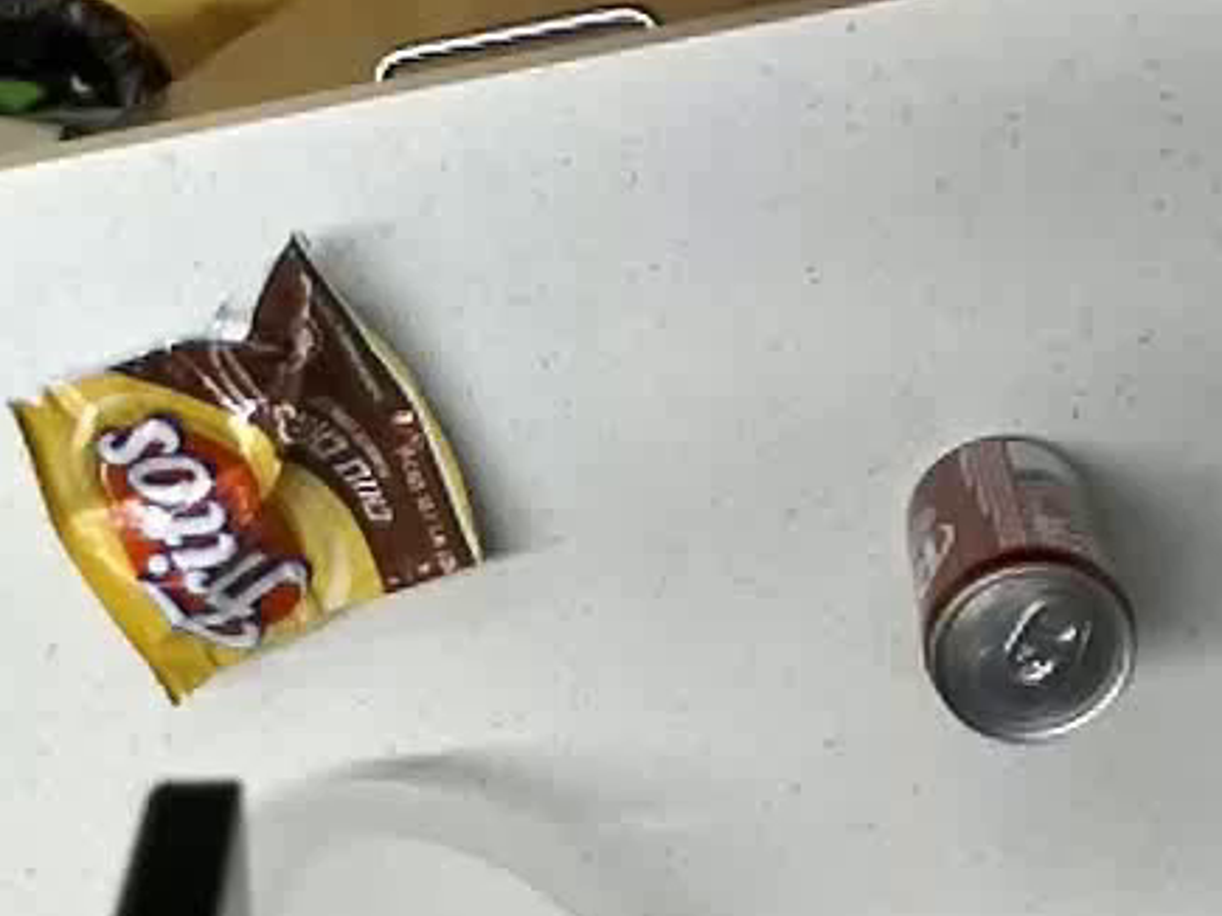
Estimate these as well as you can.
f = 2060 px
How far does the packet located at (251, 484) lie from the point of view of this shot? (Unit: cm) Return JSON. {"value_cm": 65.5}
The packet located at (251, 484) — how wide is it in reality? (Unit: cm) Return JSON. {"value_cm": 12.4}
